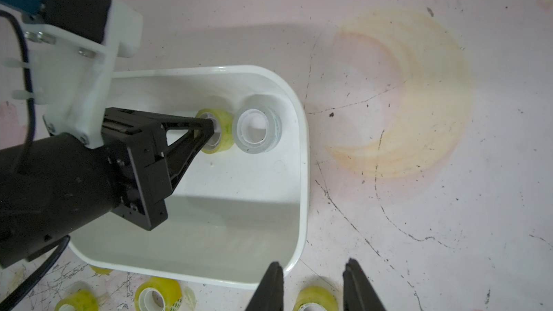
> how far ahead of the gripper tips is the yellow tape roll at (315, 308) along its axis
No need to be exact.
8cm more.
> Before grasping the yellow tape roll at (315, 308), what lateral and vertical alignment move is needed? No need to be exact.
About 0cm to the right and 17cm down.
